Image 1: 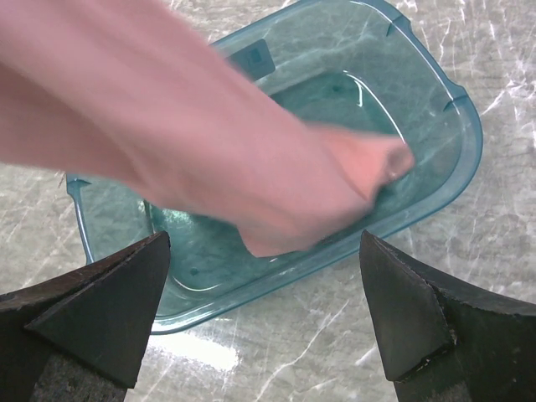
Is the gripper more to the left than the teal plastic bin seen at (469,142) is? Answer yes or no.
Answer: yes
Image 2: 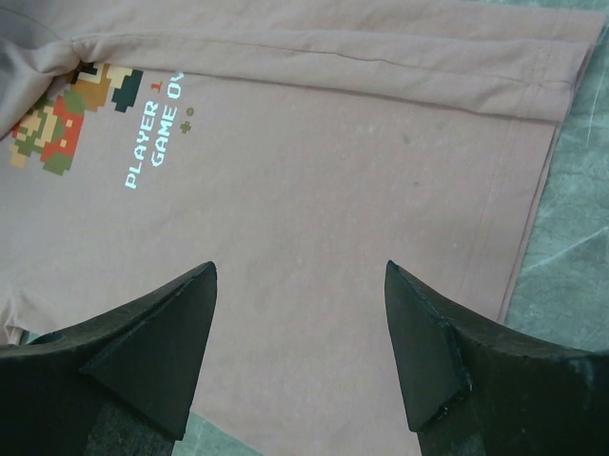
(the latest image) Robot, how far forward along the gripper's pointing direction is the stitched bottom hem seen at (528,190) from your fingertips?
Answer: Estimated 8.8 cm.
